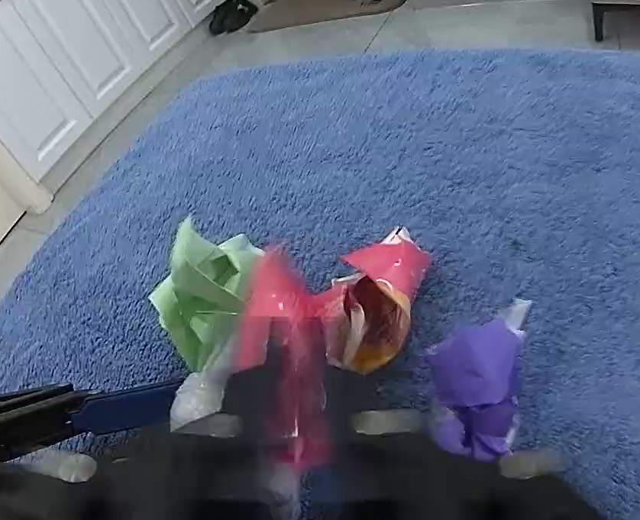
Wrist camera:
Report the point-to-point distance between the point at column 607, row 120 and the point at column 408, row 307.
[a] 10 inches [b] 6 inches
[b] 6 inches
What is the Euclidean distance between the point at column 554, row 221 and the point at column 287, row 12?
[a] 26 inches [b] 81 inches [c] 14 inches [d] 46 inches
[b] 81 inches
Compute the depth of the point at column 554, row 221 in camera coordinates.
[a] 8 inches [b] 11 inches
[a] 8 inches
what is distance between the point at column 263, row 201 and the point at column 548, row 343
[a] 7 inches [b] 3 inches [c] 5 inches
[a] 7 inches
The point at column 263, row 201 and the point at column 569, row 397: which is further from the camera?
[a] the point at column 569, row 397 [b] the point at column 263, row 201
[b] the point at column 263, row 201
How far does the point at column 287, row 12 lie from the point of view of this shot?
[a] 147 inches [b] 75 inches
[b] 75 inches
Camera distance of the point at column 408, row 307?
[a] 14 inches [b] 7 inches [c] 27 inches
[b] 7 inches
